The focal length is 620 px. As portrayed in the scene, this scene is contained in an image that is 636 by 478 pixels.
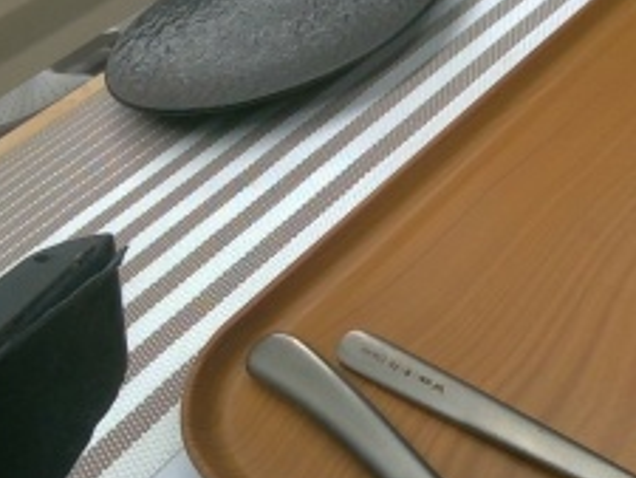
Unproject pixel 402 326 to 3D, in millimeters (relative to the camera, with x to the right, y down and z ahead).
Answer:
(26, 26, 186)

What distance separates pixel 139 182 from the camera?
0.30 metres

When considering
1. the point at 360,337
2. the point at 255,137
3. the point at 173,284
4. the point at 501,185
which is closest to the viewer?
the point at 360,337

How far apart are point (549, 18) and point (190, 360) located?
0.736 feet

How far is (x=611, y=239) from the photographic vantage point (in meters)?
0.18

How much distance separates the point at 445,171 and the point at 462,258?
0.144 feet

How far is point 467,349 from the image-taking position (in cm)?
17.3

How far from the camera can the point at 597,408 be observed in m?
0.15

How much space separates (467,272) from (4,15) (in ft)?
4.38

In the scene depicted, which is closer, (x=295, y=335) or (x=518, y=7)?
(x=295, y=335)

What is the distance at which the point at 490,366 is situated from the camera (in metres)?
0.17

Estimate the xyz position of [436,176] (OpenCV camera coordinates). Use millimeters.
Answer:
(44, -23, 225)

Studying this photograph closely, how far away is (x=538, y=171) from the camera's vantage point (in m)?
0.21

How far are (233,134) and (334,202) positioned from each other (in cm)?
8.5

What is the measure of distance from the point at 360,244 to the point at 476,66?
0.12m

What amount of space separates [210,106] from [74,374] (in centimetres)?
22.0

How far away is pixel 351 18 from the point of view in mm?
330

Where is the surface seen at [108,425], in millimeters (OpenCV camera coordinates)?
(-67, 60, 200)

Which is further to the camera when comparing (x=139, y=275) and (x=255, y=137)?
(x=255, y=137)

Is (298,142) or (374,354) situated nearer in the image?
(374,354)

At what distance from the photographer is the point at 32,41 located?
4.244 feet

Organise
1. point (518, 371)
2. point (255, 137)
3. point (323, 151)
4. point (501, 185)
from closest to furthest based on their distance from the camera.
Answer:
point (518, 371), point (501, 185), point (323, 151), point (255, 137)

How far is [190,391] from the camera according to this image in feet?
0.59
